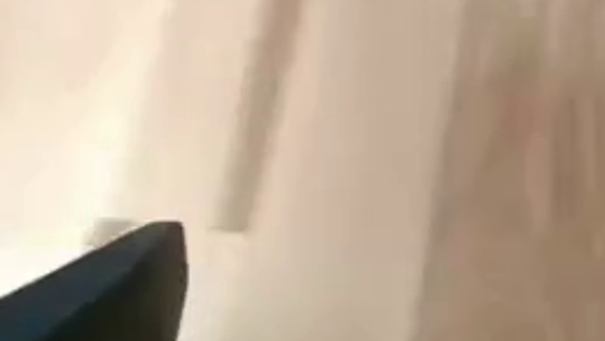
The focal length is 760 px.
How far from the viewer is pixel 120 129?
21.9 centimetres

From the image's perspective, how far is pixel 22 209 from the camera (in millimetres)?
221

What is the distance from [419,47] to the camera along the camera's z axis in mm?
192

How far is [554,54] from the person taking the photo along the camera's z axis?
0.18 m

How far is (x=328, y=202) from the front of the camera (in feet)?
0.61

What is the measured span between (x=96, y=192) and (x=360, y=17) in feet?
0.28

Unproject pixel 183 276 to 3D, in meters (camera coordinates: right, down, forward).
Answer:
(-0.017, 0.015, 0.110)

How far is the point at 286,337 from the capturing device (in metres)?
0.17

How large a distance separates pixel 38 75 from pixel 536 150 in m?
0.15

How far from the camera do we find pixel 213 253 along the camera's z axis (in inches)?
7.51

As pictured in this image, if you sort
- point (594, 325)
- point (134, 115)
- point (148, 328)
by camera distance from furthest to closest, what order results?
point (134, 115), point (594, 325), point (148, 328)

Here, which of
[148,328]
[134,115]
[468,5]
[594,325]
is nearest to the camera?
[148,328]

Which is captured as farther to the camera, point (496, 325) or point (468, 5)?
point (468, 5)

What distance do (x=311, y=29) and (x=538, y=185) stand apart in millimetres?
78

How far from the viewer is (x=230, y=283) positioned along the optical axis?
18.6cm

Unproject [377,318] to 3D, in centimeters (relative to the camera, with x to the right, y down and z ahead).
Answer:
(1.7, 3.3, 16.8)

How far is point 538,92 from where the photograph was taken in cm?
17.4

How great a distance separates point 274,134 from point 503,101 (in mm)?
60

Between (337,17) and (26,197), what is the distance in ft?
0.34

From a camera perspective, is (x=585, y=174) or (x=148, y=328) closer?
(x=148, y=328)

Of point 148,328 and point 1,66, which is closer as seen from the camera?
point 148,328

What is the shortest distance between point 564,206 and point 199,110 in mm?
101

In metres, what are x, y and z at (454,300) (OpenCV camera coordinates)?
(0.033, 0.028, 0.163)
